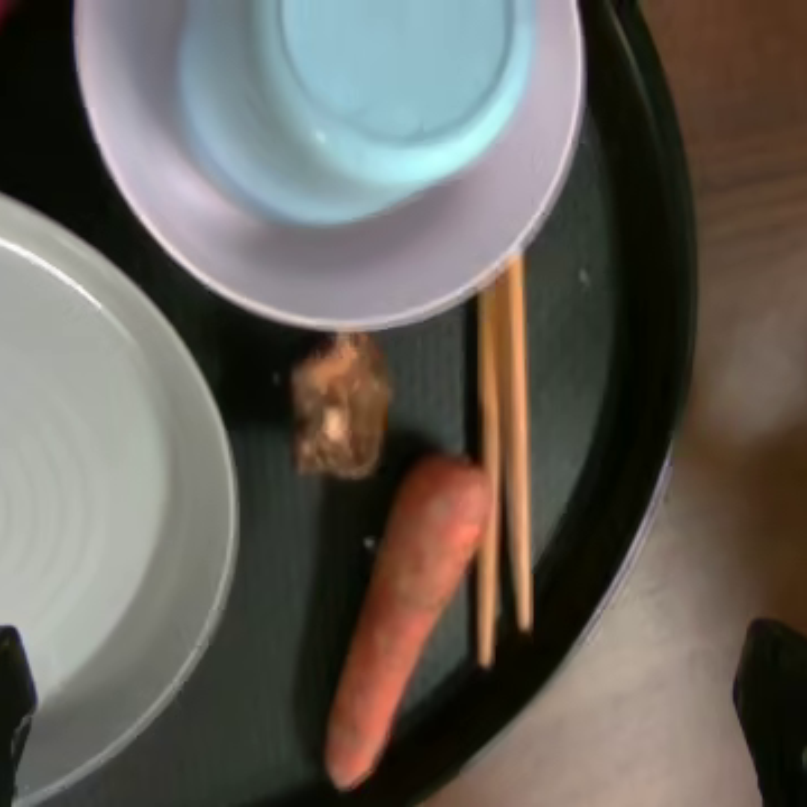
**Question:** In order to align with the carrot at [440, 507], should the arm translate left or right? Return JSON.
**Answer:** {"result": "right"}

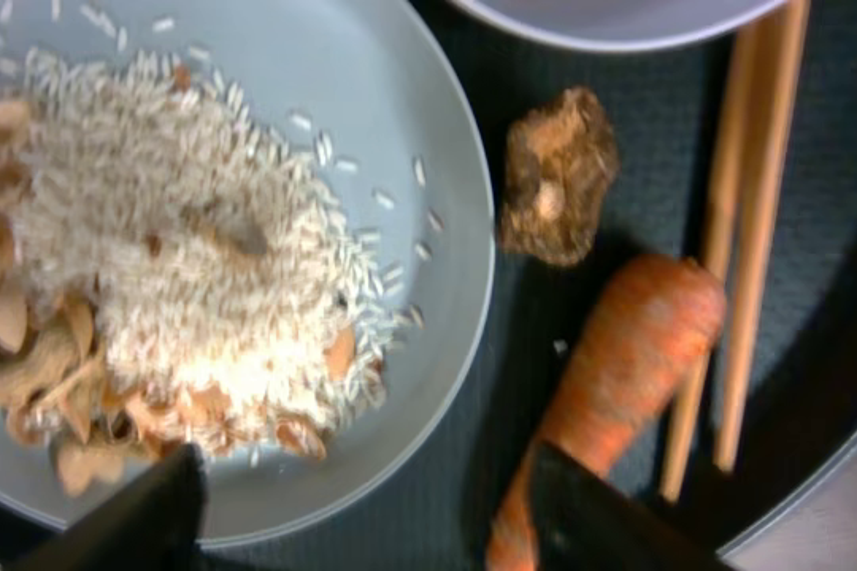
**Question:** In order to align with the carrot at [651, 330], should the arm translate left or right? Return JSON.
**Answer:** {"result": "right"}

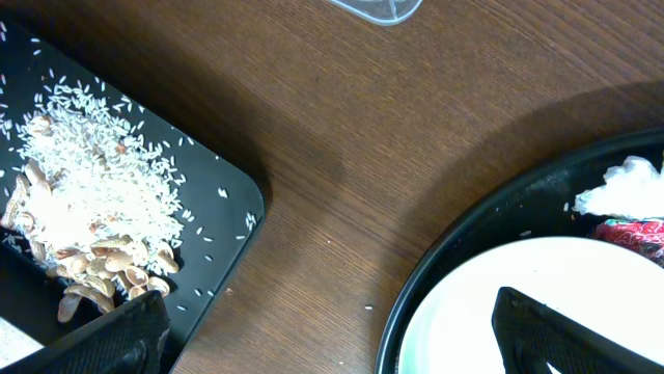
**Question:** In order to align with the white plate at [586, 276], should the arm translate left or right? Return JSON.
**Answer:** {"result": "right"}

